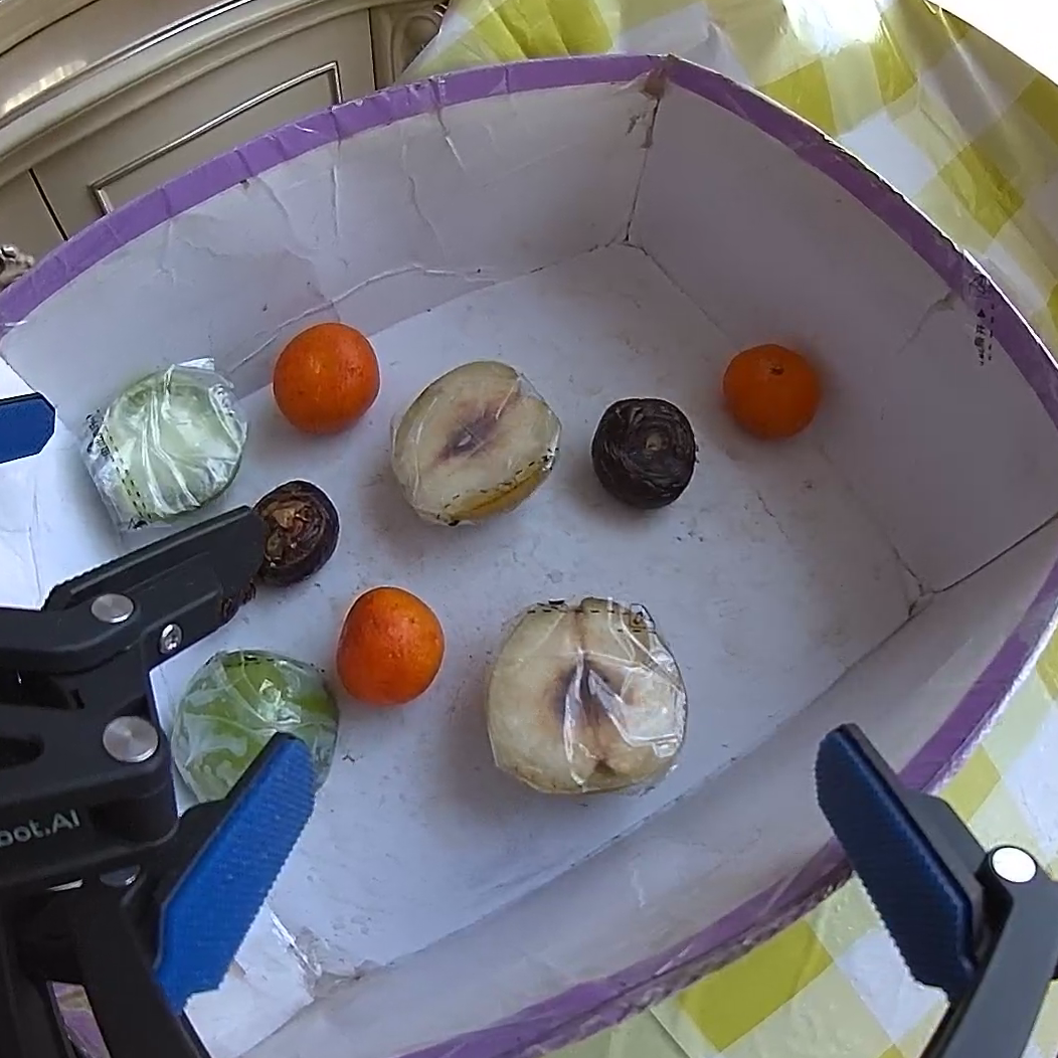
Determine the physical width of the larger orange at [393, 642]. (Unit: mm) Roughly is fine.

34

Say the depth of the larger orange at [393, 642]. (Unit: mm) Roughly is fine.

184

